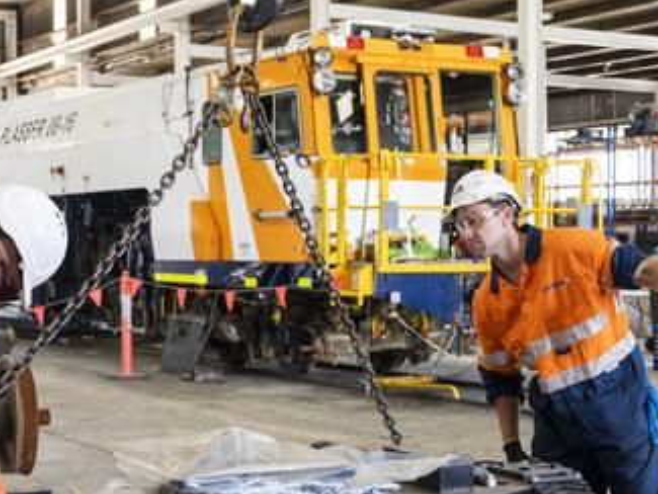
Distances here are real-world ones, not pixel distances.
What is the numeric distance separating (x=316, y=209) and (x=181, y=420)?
81.5 inches

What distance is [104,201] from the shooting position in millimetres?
15380

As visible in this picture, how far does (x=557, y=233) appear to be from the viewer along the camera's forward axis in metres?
4.18

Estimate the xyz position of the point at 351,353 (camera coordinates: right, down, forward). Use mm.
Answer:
(200, 954, 12095)

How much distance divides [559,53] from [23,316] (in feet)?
43.7

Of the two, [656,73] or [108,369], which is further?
[656,73]

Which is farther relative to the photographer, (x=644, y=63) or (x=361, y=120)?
(x=644, y=63)

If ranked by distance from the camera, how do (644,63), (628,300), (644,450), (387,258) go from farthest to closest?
(644,63)
(628,300)
(387,258)
(644,450)

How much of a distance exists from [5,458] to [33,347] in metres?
0.86

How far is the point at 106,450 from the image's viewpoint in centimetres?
881

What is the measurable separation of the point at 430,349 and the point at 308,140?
228cm

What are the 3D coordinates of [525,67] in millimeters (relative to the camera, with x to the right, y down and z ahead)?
(1815, -1656, 12457)

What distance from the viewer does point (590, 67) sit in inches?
1156

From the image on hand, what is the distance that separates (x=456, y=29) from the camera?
16167 mm

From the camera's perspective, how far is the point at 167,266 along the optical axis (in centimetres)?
1382

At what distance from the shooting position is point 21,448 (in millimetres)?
4223

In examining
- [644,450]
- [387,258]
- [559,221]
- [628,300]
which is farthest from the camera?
[559,221]

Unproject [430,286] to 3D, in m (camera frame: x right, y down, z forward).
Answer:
(0.84, 0.33, 11.17)

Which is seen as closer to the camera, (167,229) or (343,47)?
(343,47)

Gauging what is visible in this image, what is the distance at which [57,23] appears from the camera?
1075 inches

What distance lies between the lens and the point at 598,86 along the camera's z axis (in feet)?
84.5

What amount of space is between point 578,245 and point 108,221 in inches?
463

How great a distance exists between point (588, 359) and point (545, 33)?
41.0 ft
